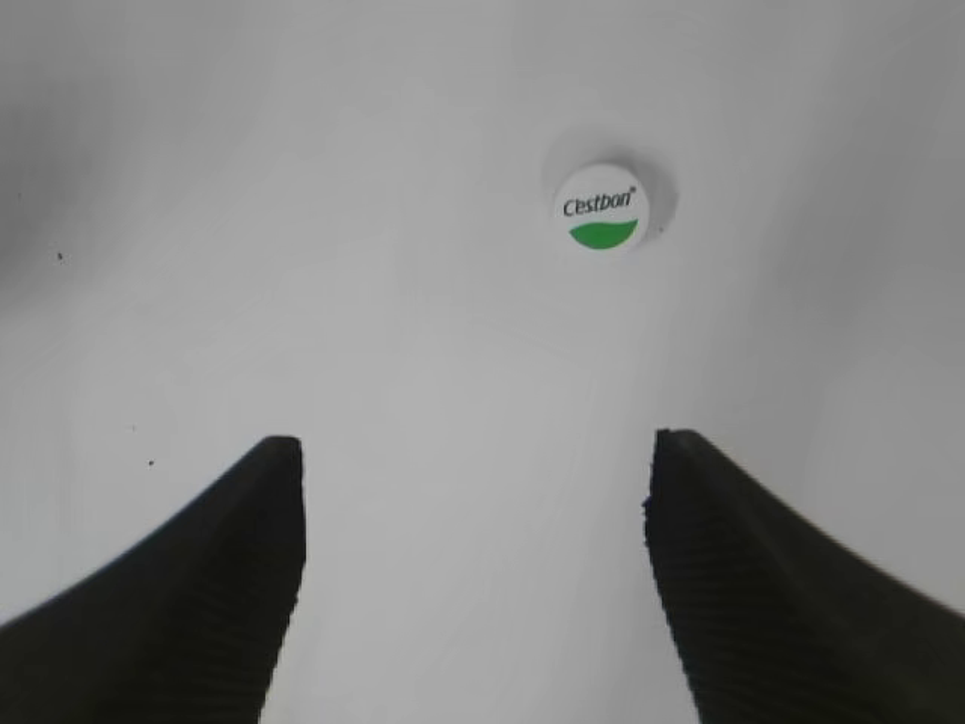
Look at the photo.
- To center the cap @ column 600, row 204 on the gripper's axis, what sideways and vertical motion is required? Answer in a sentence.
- The offset is 1.5 inches right and 0.7 inches up.
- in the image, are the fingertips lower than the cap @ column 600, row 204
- Yes.
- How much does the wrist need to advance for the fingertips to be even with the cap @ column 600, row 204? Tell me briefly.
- About 4.6 inches.
